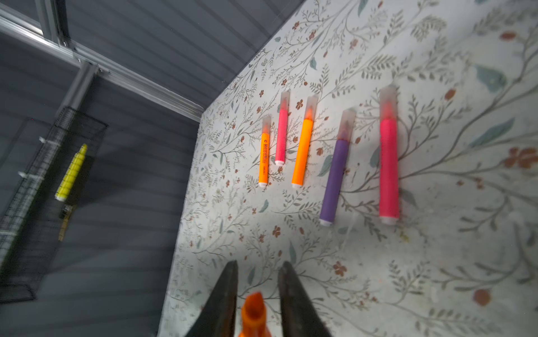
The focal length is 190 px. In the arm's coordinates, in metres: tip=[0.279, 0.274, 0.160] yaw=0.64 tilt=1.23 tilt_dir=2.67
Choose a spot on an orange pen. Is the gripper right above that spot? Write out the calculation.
Orange pen: pixel (298, 179)
Going straight down, the gripper lands at: (379, 277)
Offset right in the image ≈ -0.067 m
Offset up in the image ≈ 0.115 m
Image right, in the arm's axes = (cos(yaw), sin(yaw)) = (cos(0.64), sin(0.64)) = (0.802, 0.597)
Image up, in the arm's axes = (-sin(yaw), cos(yaw)) = (-0.597, 0.802)
Move = offset right × image right + offset up × image up = -0.067 × (0.802, 0.597) + 0.115 × (-0.597, 0.802) = (-0.122, 0.052) m
Goal = tip + move = (0.279, 0.274) + (-0.122, 0.052) = (0.157, 0.326) m
Length of the move = √((-0.122)² + 0.052²) = 0.133 m
Lined up (within 0.02 m)? 0.133 ≥ 0.02, so no
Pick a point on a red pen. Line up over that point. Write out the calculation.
Red pen: pixel (389, 202)
Going straight down, the gripper lands at: (379, 277)
Offset right in the image ≈ 0.033 m
Offset up in the image ≈ 0.054 m
Image right, in the arm's axes = (cos(yaw), sin(yaw)) = (cos(0.64), sin(0.64)) = (0.802, 0.597)
Image up, in the arm's axes = (-sin(yaw), cos(yaw)) = (-0.597, 0.802)
Move = offset right × image right + offset up × image up = 0.033 × (0.802, 0.597) + 0.054 × (-0.597, 0.802) = (-0.006, 0.063) m
Goal = tip + move = (0.279, 0.274) + (-0.006, 0.063) = (0.273, 0.337) m
Length of the move = √((-0.006)² + 0.063²) = 0.063 m
Lined up before moving (within 0.02 m)? 0.063 ≥ 0.02, so no
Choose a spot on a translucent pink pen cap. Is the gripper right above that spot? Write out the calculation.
Translucent pink pen cap: pixel (348, 115)
Going straight down, the gripper lands at: (379, 277)
Offset right in the image ≈ 0.023 m (measured parallel to the ground, though from here the point appears left of the landing spot)
Offset up in the image ≈ 0.163 m
Image right, in the arm's axes = (cos(yaw), sin(yaw)) = (cos(0.64), sin(0.64)) = (0.802, 0.597)
Image up, in the arm's axes = (-sin(yaw), cos(yaw)) = (-0.597, 0.802)
Move = offset right × image right + offset up × image up = 0.023 × (0.802, 0.597) + 0.163 × (-0.597, 0.802) = (-0.079, 0.144) m
Goal = tip + move = (0.279, 0.274) + (-0.079, 0.144) = (0.200, 0.418) m
Length of the move = √((-0.079)² + 0.144²) = 0.164 m
Lined up (within 0.02 m)? 0.164 ≥ 0.02, so no
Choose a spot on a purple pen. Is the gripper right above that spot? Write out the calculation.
Purple pen: pixel (329, 205)
Going straight down, the gripper lands at: (379, 277)
Offset right in the image ≈ -0.028 m
Offset up in the image ≈ 0.068 m
Image right, in the arm's axes = (cos(yaw), sin(yaw)) = (cos(0.64), sin(0.64)) = (0.802, 0.597)
Image up, in the arm's axes = (-sin(yaw), cos(yaw)) = (-0.597, 0.802)
Move = offset right × image right + offset up × image up = -0.028 × (0.802, 0.597) + 0.068 × (-0.597, 0.802) = (-0.063, 0.038) m
Goal = tip + move = (0.279, 0.274) + (-0.063, 0.038) = (0.216, 0.312) m
Length of the move = √((-0.063)² + 0.038²) = 0.074 m
Lined up (within 0.02 m)? 0.074 ≥ 0.02, so no
